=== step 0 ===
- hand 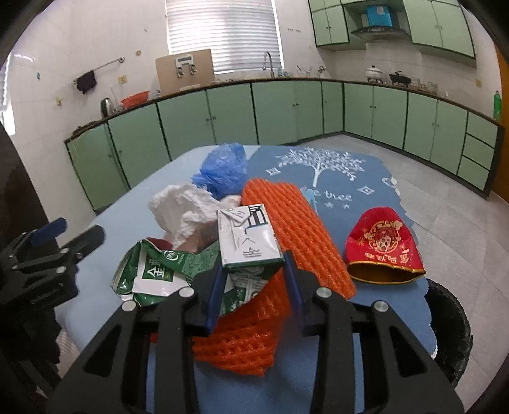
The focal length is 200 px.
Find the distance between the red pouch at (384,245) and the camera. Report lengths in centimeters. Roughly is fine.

18

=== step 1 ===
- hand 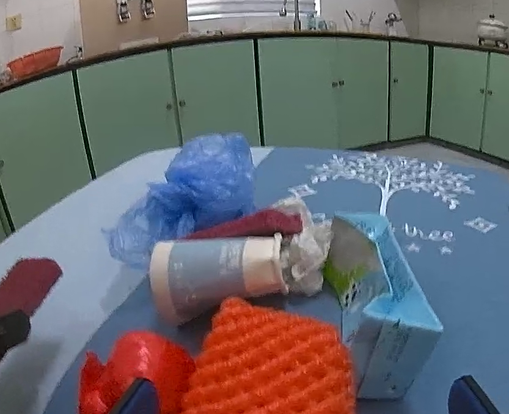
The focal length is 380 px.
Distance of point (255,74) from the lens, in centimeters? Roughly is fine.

180

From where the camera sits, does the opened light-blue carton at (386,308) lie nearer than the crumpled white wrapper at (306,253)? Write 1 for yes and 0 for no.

1

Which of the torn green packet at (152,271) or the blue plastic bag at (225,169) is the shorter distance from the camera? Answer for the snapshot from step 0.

torn green packet

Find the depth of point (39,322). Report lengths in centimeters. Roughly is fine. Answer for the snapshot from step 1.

24

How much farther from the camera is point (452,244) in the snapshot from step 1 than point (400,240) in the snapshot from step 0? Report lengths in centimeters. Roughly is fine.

11

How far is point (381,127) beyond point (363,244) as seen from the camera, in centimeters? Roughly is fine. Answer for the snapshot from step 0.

160

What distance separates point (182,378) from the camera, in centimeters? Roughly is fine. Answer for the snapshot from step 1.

14

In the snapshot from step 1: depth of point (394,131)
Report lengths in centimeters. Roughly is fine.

234

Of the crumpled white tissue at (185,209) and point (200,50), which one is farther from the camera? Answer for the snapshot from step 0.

point (200,50)

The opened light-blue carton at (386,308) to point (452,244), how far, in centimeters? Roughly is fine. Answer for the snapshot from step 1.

17

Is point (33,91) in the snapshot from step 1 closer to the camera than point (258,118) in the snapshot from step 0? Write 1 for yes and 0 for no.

1

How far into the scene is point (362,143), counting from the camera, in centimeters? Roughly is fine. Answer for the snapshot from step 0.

200

